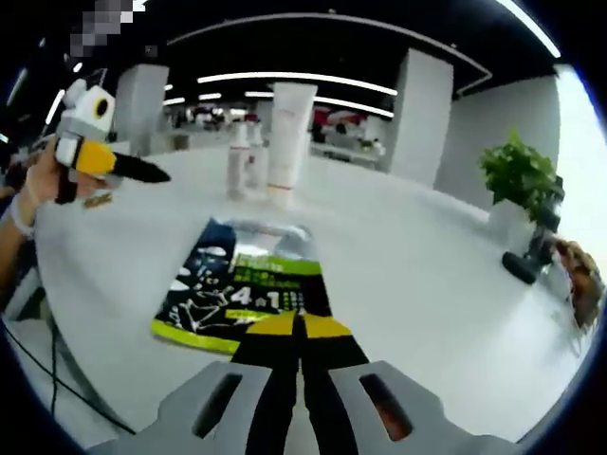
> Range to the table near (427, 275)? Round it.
around 0.20m
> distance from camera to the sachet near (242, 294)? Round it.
around 0.13m
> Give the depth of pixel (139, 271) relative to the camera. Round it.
around 0.13m
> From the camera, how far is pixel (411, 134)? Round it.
around 2.19m
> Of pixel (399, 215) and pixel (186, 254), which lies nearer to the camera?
pixel (186, 254)
